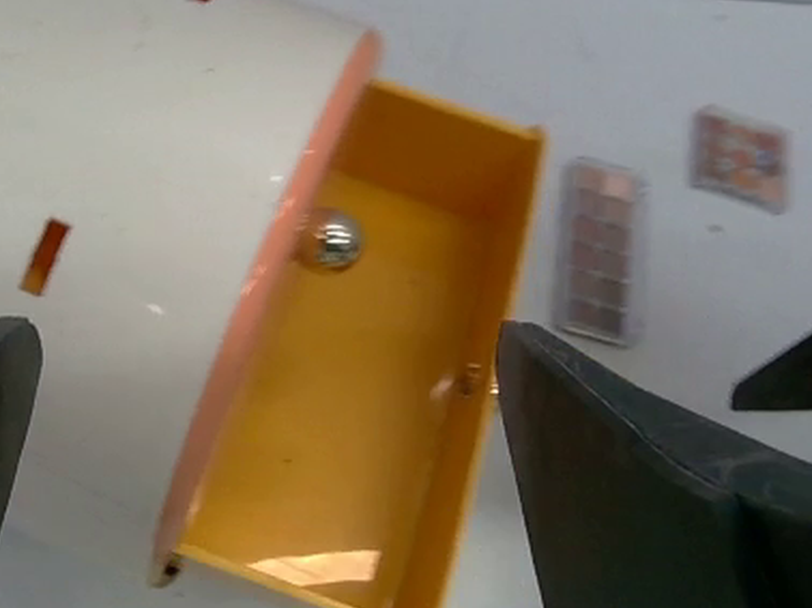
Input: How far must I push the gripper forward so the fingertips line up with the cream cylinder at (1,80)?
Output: 4.5 inches
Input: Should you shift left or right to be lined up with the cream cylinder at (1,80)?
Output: Left
